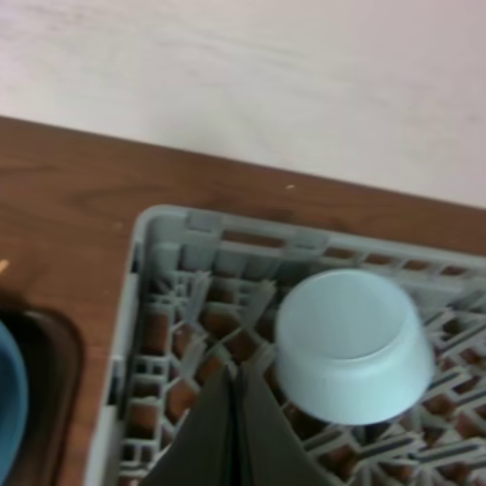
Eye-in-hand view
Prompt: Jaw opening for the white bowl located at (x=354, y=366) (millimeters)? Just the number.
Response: 114

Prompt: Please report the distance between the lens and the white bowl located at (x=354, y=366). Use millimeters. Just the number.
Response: 320

